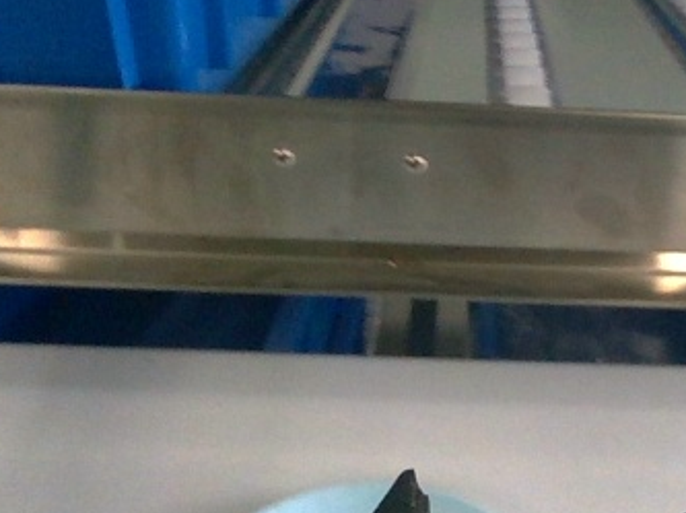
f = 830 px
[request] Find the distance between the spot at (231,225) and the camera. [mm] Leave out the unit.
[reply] 386
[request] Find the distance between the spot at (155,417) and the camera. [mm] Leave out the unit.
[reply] 457
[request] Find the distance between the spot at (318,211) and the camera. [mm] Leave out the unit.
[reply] 377
